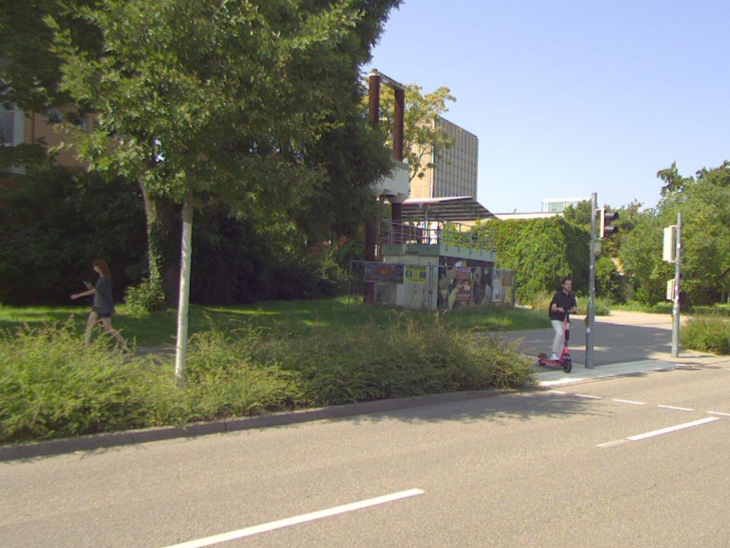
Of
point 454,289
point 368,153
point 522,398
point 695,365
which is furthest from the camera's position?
point 454,289

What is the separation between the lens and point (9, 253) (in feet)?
74.7

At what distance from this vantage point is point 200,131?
784 cm

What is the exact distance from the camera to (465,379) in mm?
9934

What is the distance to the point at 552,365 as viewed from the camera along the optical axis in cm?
1324

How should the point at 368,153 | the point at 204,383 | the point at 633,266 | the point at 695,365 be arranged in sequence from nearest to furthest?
the point at 204,383, the point at 695,365, the point at 368,153, the point at 633,266

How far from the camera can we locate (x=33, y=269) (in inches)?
969

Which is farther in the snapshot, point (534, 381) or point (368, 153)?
point (368, 153)

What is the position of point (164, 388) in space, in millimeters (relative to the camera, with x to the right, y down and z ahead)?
(-2294, 1270, 7825)

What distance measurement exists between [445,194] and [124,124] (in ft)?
211

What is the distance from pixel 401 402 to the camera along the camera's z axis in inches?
354

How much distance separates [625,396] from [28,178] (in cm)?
2214

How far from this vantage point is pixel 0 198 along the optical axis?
2515 cm

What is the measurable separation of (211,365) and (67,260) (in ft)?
71.5

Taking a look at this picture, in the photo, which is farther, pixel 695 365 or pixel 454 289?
pixel 454 289

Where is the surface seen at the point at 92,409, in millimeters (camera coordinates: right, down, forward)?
(-2860, 1382, 7217)

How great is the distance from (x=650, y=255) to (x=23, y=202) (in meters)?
33.0

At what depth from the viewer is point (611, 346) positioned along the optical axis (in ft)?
56.3

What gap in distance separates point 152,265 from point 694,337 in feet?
51.2

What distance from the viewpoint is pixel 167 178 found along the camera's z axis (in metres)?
8.19

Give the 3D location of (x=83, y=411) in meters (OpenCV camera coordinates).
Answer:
(-2.79, 1.32, 6.83)

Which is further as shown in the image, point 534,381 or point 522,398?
point 534,381

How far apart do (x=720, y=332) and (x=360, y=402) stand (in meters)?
13.2
